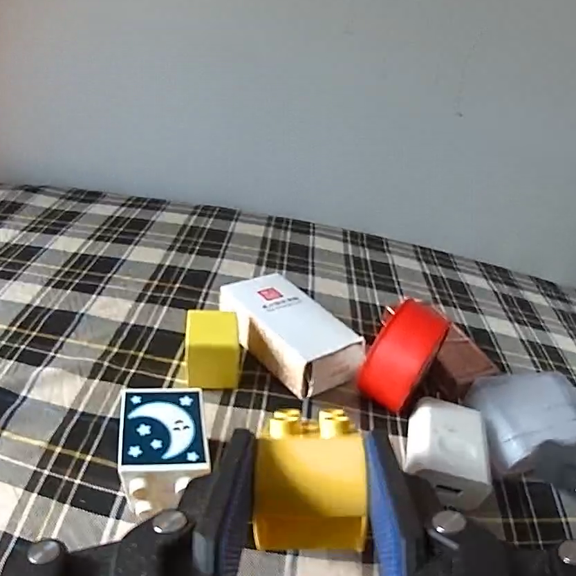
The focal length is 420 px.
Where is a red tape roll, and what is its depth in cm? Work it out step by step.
Position in the image: (407, 342)
Opposite edges: (375, 399), (428, 306)
Size in pixels = sqrt((428 - 375)^2 + (399 - 306)^2) = 107 px
Real size ≈ 5.2 cm
Distance = focal length * real size / size in pixels = 420 * 5.2 / 107 = 20.4 cm
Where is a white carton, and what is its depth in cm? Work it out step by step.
Position in the image: (288, 330)
Opposite edges: (225, 285), (347, 380)
Size in pixels = sqrt((347 - 225)^2 + (380 - 285)^2) = 155 px
Real size ≈ 8.4 cm
Distance = focal length * real size / size in pixels = 420 * 8.4 / 155 = 22.8 cm
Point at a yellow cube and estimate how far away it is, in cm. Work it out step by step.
Position in the image: (211, 346)
Opposite edges: (212, 310), (212, 388)
Size in pixels = 388 - 310 = 78 px
Real size ≈ 3.8 cm
Distance = focal length * real size / size in pixels = 420 * 3.8 / 78 = 20.5 cm
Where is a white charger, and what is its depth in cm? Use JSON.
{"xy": [445, 445], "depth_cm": 17.6}
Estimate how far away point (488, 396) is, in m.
0.21
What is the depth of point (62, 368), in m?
0.19
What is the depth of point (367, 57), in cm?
31.6
